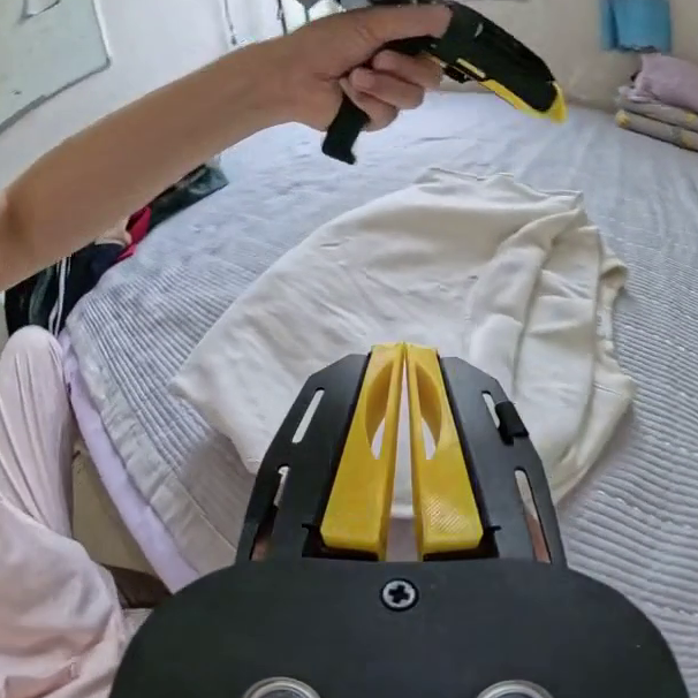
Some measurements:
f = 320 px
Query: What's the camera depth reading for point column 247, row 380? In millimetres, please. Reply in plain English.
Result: The camera depth at point column 247, row 380 is 245 millimetres.
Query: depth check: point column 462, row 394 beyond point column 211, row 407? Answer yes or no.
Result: No
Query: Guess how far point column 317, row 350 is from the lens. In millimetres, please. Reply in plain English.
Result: The z-distance from the camera to point column 317, row 350 is 264 millimetres.
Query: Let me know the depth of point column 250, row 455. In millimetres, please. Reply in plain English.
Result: The depth of point column 250, row 455 is 208 millimetres.
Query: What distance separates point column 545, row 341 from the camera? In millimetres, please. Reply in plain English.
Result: The image puts point column 545, row 341 at a depth of 265 millimetres.
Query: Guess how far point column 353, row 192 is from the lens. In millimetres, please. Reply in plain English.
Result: The distance between the lens and point column 353, row 192 is 571 millimetres.
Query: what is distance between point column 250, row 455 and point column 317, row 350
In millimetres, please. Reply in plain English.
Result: distance from point column 250, row 455 to point column 317, row 350 is roughly 98 millimetres
